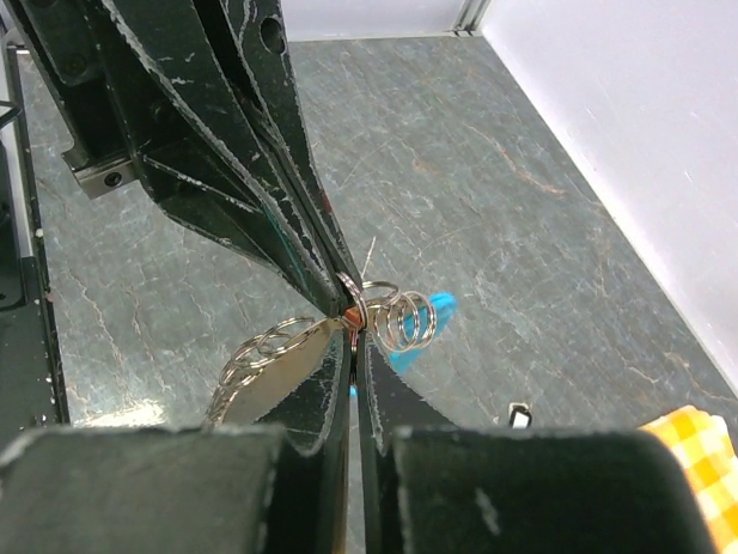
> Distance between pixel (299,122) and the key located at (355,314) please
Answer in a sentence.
The actual distance between pixel (299,122) and the key located at (355,314) is close to 6.1 cm.
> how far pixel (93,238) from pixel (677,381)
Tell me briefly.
Pixel (93,238) and pixel (677,381) sit about 67.8 cm from each other.
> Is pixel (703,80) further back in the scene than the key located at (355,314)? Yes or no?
Yes
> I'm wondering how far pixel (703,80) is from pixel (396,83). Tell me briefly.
As the crow flies, pixel (396,83) to pixel (703,80) is 39.1 cm.
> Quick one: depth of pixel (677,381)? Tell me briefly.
The distance from the camera to pixel (677,381) is 56.8 cm.
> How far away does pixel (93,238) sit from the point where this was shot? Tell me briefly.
The camera depth at pixel (93,238) is 45.7 cm.
